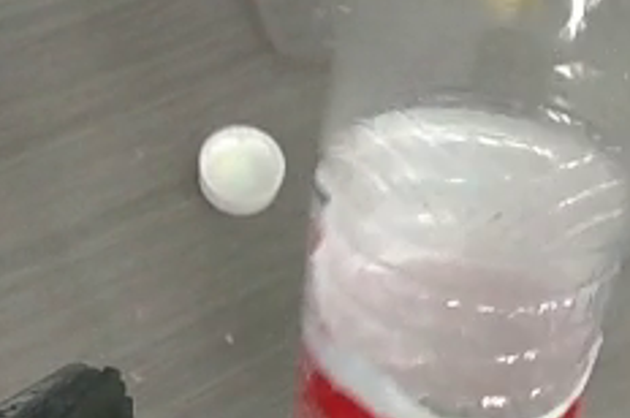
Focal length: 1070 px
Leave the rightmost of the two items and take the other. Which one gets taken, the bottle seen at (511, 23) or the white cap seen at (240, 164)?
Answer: The white cap
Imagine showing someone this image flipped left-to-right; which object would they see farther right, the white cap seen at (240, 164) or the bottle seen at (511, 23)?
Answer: The white cap
